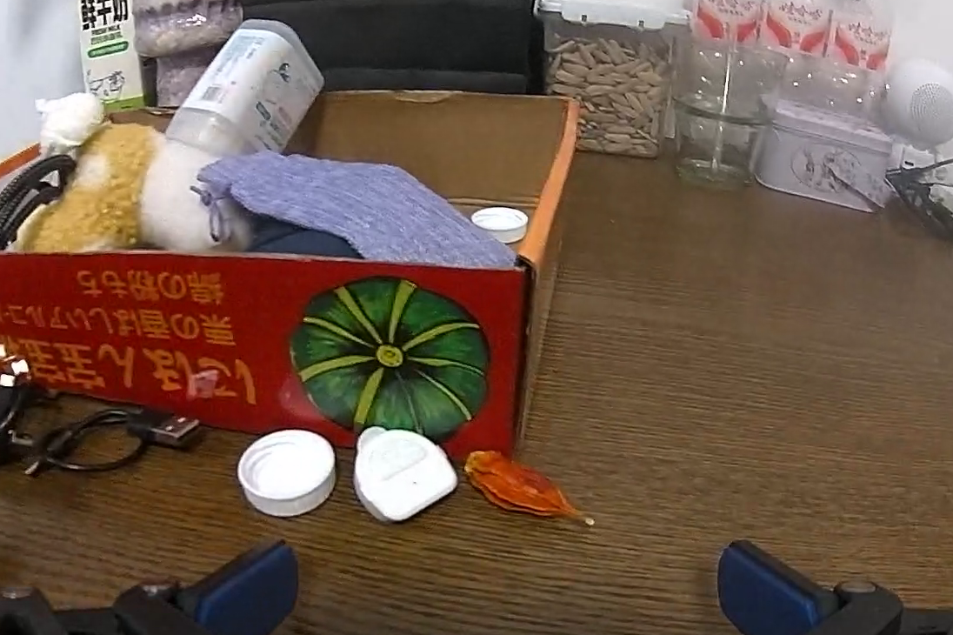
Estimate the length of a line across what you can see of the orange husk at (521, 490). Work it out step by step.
True size: about 4.1 cm
Edges: (463, 461), (588, 524)
Size in pixels = sqrt((588 - 463)^2 + (524 - 461)^2) = 140 px
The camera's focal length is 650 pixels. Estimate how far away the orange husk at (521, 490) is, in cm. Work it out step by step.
Distance = focal length * true size / size in pixels = 650 * 4.1 / 140 = 19.0 cm
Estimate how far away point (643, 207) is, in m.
0.397
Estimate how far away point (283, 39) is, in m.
0.293
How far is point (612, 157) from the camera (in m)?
0.491
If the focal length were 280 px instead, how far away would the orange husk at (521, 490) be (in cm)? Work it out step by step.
Distance = focal length * true size / size in pixels = 280 * 4.1 / 140 = 8.2 cm
